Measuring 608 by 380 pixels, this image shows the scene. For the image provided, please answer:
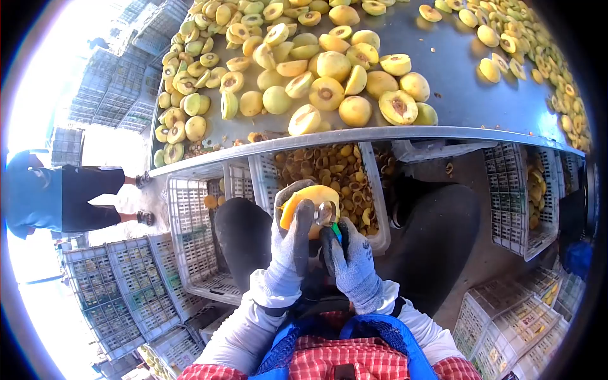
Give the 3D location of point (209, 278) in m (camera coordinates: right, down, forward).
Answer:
(-0.454, 0.400, 0.819)

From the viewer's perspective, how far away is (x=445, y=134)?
10.47 inches

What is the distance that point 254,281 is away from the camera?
26.3 cm

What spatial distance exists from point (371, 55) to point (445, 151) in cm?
31.4

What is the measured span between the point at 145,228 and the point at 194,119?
4.108 ft

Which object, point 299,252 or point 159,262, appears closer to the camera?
point 299,252

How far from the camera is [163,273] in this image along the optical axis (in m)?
0.741

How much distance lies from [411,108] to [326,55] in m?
0.189

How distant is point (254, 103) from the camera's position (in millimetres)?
391

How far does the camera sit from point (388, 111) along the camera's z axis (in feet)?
0.999

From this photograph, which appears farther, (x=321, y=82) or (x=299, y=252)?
(x=321, y=82)

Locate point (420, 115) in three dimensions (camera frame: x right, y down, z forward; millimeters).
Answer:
(223, -154, 293)

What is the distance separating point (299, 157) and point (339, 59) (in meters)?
0.373

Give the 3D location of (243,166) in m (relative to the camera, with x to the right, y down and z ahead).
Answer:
(-0.222, -0.114, 0.707)

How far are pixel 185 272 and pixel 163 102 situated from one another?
0.694 meters

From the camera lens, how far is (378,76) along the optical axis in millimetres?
312

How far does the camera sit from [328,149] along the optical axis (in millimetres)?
622

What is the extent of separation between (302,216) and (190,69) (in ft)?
1.917

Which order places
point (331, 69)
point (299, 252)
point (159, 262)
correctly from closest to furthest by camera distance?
point (299, 252), point (331, 69), point (159, 262)

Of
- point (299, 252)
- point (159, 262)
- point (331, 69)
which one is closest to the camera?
point (299, 252)

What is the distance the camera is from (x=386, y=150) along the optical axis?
0.705 m

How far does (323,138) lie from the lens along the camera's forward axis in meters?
0.323
